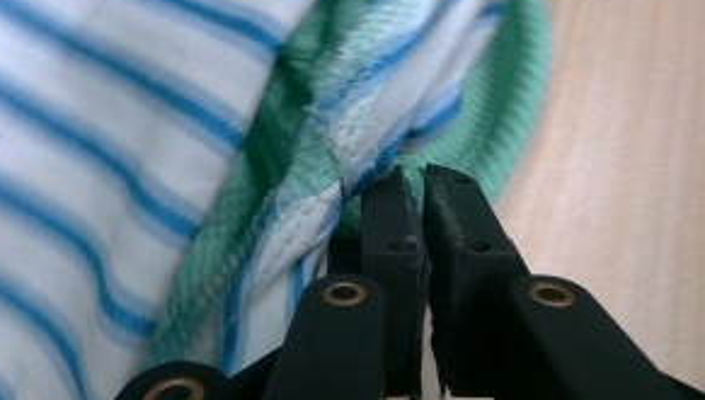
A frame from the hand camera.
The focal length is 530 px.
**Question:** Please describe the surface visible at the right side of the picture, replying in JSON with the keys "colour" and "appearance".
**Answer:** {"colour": "light beige", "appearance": "wood grain"}

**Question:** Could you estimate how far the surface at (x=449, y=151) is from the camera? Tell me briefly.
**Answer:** 4.2 inches from the camera.

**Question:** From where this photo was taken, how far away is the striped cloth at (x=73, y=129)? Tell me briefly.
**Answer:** Somewhere near 3.6 inches.

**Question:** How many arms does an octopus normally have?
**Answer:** An octopus normally has eight arms.

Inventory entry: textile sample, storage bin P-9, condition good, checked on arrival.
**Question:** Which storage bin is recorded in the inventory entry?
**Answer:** Storage bin P-9

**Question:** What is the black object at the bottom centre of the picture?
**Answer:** It is a gripper with two black jaws.

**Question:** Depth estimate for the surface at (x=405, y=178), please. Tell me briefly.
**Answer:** 3.8 inches from the camera.

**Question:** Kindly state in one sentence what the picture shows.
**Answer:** The picture shows a close view of crumpled fabric, part of it white with blue stripes and part of it green, with black gripper jaws beside it on a pale, wood-like surface.

